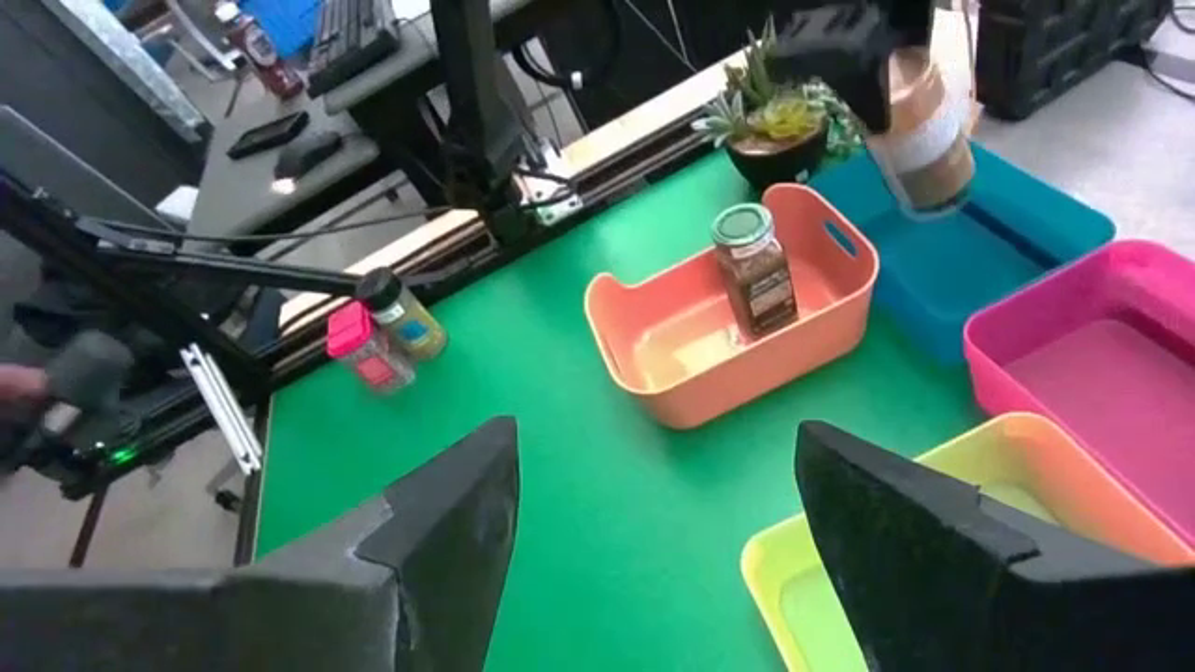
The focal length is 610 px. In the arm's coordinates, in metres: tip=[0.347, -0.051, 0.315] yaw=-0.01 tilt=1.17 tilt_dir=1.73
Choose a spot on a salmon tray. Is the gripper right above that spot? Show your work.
Salmon tray: pixel (652, 364)
Going straight down, the gripper lands: below the picture
Error right in the picture ≈ -0.085 m
Error up in the picture ≈ 0.296 m
Picture right, in the arm's axes = (cos(yaw), sin(yaw)) = (cos(-0.01), sin(-0.01)) = (1.000, -0.010)
Picture up, in the arm's axes = (-sin(yaw), cos(yaw)) = (0.010, 1.000)
Move = error right × picture right + error up × picture up = -0.085 × (1.000, -0.010) + 0.296 × (0.010, 1.000) = (-0.082, 0.297) m
Goal = tip + move = (0.347, -0.051) + (-0.082, 0.297) = (0.265, 0.246) m
Length of the move = √((-0.082)² + 0.297²) = 0.308 m
Lined up (within 0.02 m)? 0.308 ≥ 0.02, so no
